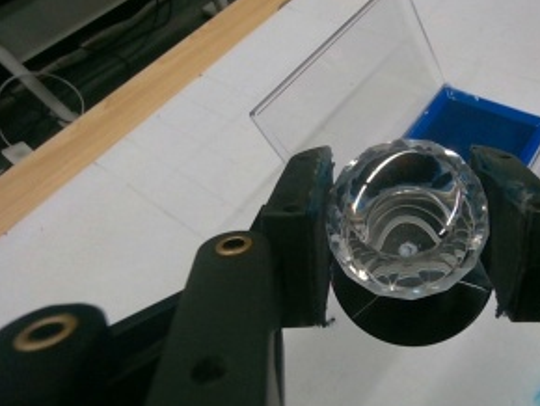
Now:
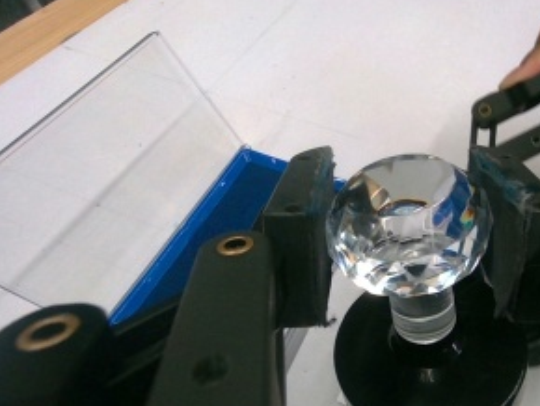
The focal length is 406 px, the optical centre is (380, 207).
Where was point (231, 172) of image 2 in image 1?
[435, 105]
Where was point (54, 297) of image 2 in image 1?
hidden
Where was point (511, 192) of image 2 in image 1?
on the gripper
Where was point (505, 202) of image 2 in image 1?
on the gripper
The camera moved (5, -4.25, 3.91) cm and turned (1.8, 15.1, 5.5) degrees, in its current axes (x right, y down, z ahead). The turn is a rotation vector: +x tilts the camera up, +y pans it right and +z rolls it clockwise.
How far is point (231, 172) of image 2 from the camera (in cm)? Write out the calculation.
Match in image 1: (435, 105)
Lens distortion: small
Without the rotation = (435, 105) rotated by (-1.8, -15.1, -5.5) degrees = (318, 119)
Shift in x = 318 - 231 = 87 px
Pixels from centre = 318 - 380 = -62 px
Depth = (focal length * move right - pixels from centre * move ahead) / shift = (406 * 5 - (-62) * 3.91) / 87 = (2030 - (-242.42)) / 87 = 2272.42 / 87 = 26.1 cm
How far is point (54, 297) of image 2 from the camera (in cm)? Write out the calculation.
Match in image 1: hidden, so can't triangulate
Estimated depth ~ 22.4 cm
